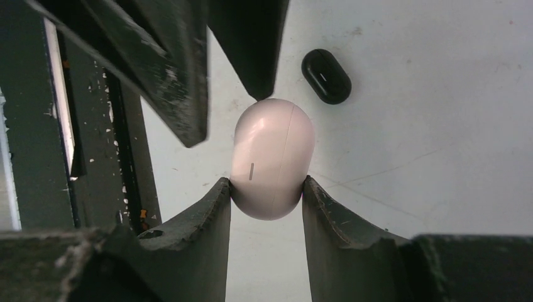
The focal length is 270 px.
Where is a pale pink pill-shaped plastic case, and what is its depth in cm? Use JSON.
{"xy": [274, 131], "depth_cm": 12.2}
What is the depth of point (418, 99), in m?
0.32
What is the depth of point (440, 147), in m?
0.32
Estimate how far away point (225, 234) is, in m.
0.10
